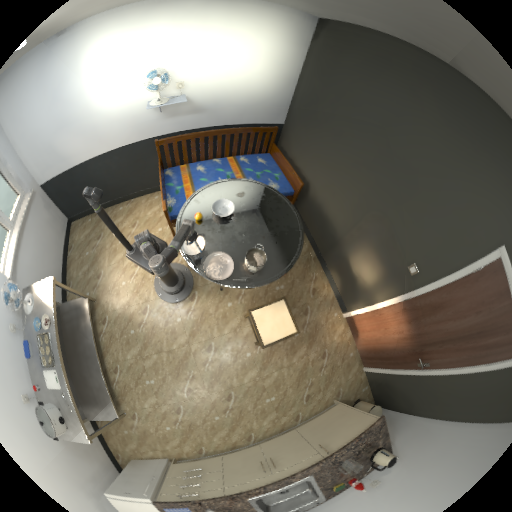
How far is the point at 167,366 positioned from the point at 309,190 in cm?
268.0

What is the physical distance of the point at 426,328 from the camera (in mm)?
1099

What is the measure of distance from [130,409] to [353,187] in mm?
3397

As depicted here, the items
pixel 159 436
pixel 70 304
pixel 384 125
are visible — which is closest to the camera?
pixel 384 125

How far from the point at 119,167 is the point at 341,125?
264.0cm

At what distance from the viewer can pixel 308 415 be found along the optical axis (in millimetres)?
1649

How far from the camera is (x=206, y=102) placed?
161.4 centimetres

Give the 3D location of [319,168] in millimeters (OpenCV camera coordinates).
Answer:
(734, -1011, 1965)

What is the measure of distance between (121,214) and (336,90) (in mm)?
3127

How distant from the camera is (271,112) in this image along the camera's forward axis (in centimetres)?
201.4

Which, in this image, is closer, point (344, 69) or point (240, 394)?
point (344, 69)

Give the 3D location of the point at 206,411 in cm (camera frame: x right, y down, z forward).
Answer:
(-53.3, 167.6, 153.0)

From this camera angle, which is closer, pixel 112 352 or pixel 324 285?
pixel 112 352

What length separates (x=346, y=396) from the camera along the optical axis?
1789 mm

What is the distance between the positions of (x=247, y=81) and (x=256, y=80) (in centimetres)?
10.8

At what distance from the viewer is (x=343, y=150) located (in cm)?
154.2

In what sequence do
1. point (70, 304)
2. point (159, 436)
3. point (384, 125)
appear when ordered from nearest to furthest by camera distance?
point (384, 125) → point (159, 436) → point (70, 304)

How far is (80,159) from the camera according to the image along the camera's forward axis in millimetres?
1400

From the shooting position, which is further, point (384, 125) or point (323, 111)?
point (323, 111)

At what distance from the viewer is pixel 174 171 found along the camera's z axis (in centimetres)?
215.8

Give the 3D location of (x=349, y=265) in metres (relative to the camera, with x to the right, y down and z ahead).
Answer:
(1.051, 0.107, 1.970)

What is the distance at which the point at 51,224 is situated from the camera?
1524 mm

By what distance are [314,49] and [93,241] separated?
146.87 inches
